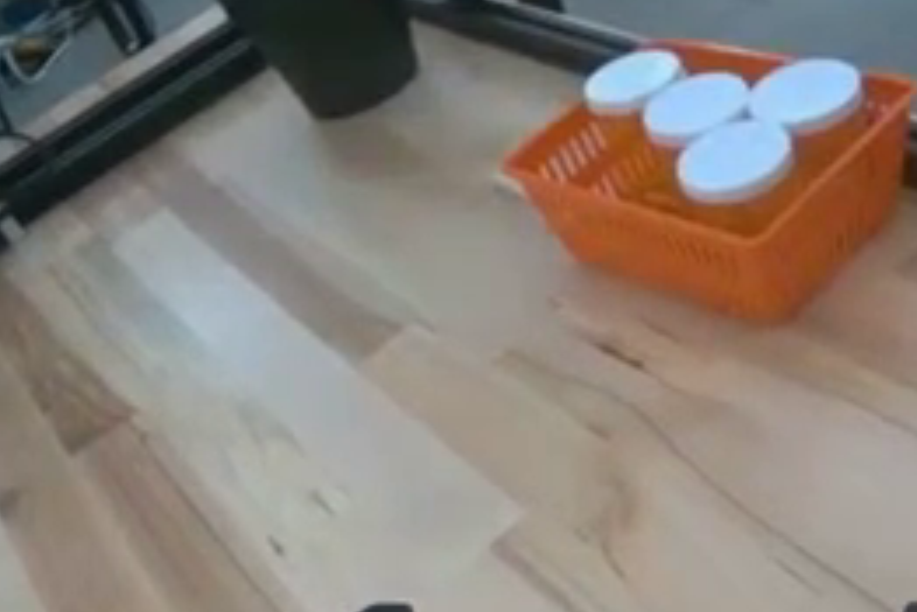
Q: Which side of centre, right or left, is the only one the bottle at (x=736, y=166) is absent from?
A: Left
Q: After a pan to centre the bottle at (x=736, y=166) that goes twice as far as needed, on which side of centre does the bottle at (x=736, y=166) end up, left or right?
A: Left
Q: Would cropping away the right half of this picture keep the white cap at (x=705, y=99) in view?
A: No
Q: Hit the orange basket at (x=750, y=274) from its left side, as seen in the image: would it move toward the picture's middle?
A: No
